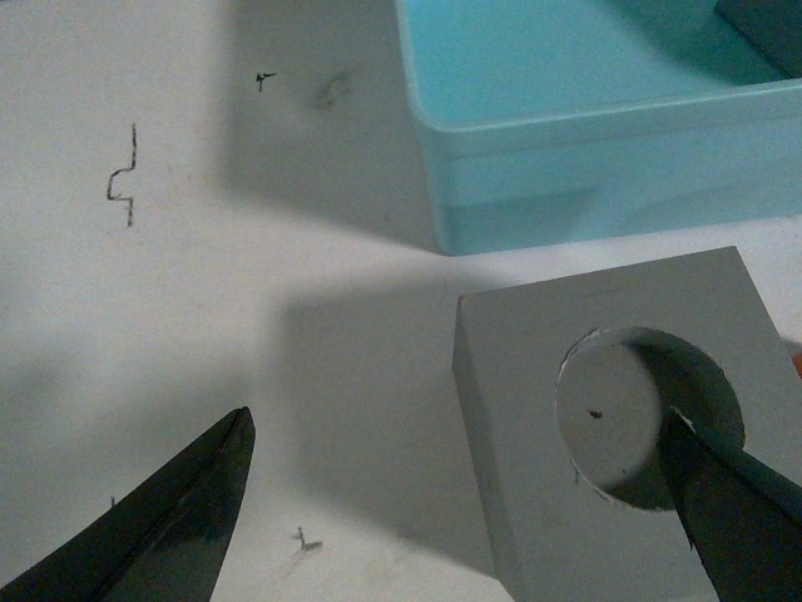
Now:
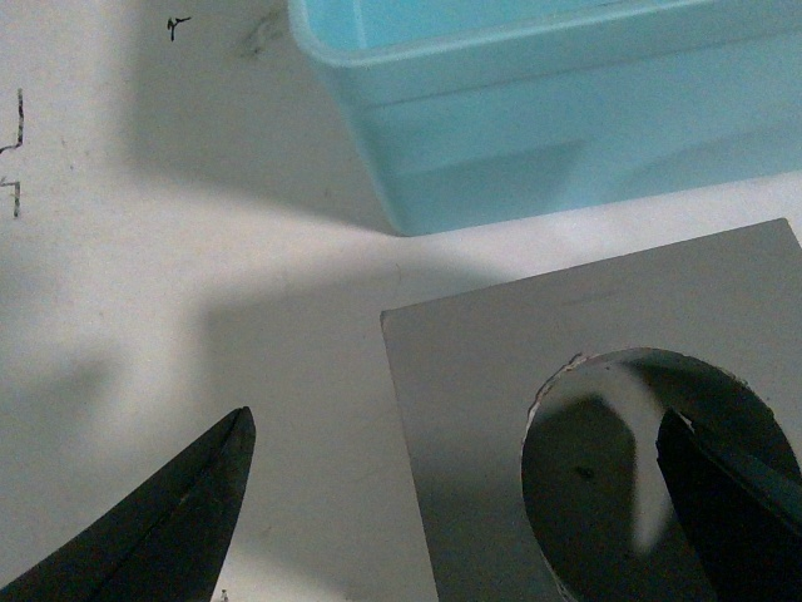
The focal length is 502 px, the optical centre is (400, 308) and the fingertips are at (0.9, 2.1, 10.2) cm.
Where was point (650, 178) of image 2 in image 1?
[644, 217]
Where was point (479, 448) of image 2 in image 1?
[528, 387]
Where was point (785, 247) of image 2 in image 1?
[734, 264]
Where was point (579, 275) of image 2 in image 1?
[594, 277]
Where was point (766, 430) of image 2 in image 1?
[720, 385]
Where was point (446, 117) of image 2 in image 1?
[503, 167]
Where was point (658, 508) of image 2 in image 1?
[647, 441]
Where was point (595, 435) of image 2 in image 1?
[603, 389]
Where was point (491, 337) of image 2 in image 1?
[535, 316]
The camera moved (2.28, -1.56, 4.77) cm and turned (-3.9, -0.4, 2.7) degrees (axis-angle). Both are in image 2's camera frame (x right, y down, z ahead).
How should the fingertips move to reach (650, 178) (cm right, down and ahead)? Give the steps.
In image 1: (644, 217)
Lens distortion: small
Corrected for the turn = (644, 217) rotated by (3.9, 0.4, -2.7) degrees = (647, 169)
Disparity in y = 169 − 178 = -9 px, too small to triangulate
Depth ≈ 17.4 cm
Right of the camera = (x − centre x) × depth ÷ focal length = (650 − 400) × 17.4 ÷ 502 = 8.7 cm
Down from the camera = (y − centre y) × depth ÷ focal length = (178 − 308) × 17.4 ÷ 502 = -4.5 cm
From the fingertips = (right, down, depth) − fingertips = (8.7, -4.5, 17.4) − (0.9, 2.1, 10.2) = (7.8, -6.6, 7.2) cm
Between the fingers? no
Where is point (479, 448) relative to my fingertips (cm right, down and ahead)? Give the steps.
In image 1: (528, 387)
Lens distortion: small
Corrected for the turn = (528, 387) rotated by (3.9, 0.4, -2.7) degrees = (533, 346)
Disparity in y = 346 − 448 = -102 px
Pixels from centre = 346 − 308 = 38 px
Depth = (focal length × move down − pixels from centre × move ahead) ÷ disparity = (502 × (-1.56) − 38 × 4.77) ÷ (-102) = (-783.12 − 181.26) ÷ (-102) = -964.38 ÷ (-102) = 9.5 cm
Right of the camera = (x − centre x) × depth ÷ focal length = (479 − 400) × 9.5 ÷ 502 = 1.5 cm
Down from the camera = (y − centre y) × depth ÷ focal length = (448 − 308) × 9.5 ÷ 502 = 2.6 cm
From the fingertips = (right, down, depth) − fingertips = (1.5, 2.6, 9.5) − (0.9, 2.1, 10.2) = (0.6, 0.5, -0.7) cm
Between the fingers? yes
